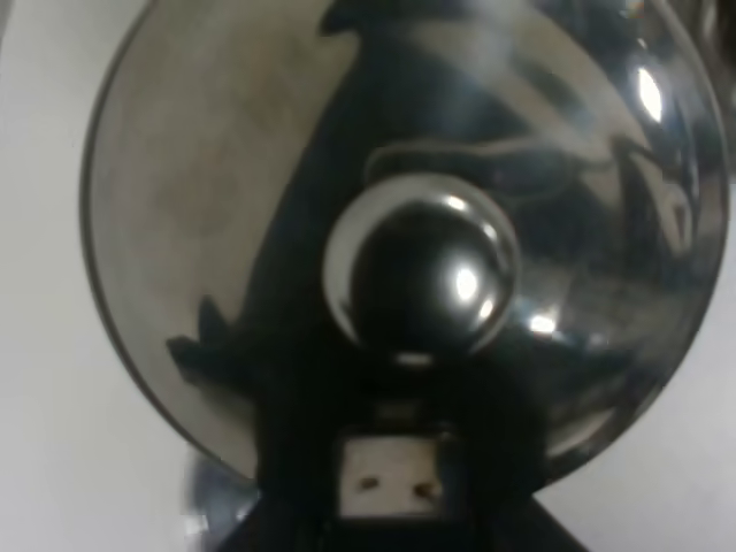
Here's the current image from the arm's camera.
* **distance camera to the spot at pixel (688,375):** 24.2 centimeters
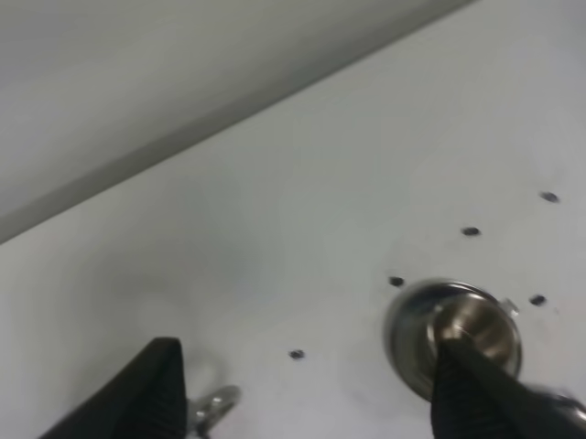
* **distance camera to the spot at pixel (449,327):** 39.7 centimeters
